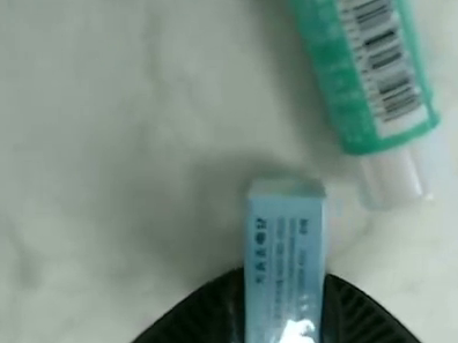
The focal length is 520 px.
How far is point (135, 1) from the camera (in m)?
0.106
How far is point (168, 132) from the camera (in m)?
0.113
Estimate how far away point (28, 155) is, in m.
0.111
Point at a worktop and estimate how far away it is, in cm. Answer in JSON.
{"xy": [52, 113], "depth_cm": 11.0}
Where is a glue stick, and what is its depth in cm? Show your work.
Position in the image: (359, 44)
Endpoints: (317, 79), (417, 43)
Size in pixels = √((417 − 317)² + (79 − 43)²) = 106 px
Real size ≈ 2.1 cm
Depth = focal length × real size / size in pixels = 520 × 2.1 / 106 = 10.3 cm
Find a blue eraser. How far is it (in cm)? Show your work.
Position in the image: (283, 228)
Endpoints: (245, 311), (321, 312)
Size in pixels = √((321 − 245)² + (312 − 311)²) = 76 px
Real size ≈ 1.7 cm
Depth = focal length × real size / size in pixels = 520 × 1.7 / 76 = 11.6 cm
